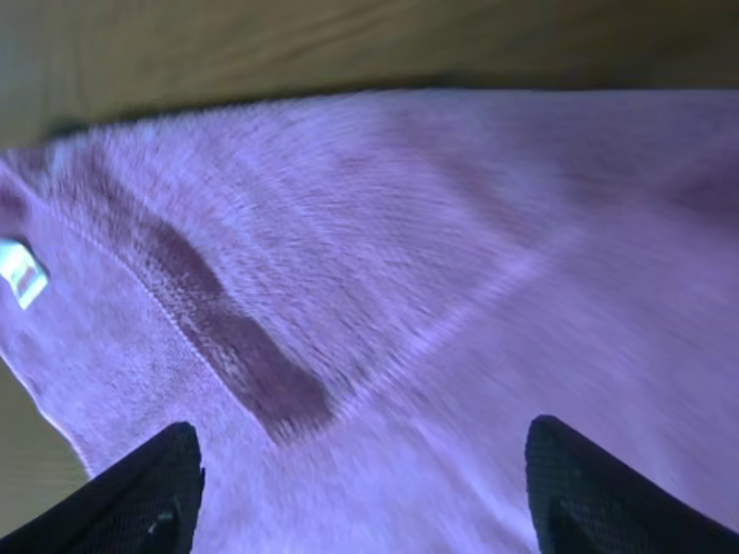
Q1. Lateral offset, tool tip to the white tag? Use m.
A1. left: 0.176

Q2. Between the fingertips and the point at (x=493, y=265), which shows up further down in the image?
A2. The fingertips

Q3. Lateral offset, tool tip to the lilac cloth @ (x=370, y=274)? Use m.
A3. right: 0.005

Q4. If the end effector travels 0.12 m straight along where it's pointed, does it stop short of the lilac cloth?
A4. No

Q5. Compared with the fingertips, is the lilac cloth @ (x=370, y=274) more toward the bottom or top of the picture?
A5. Top

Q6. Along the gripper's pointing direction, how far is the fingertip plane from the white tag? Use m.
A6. 0.156

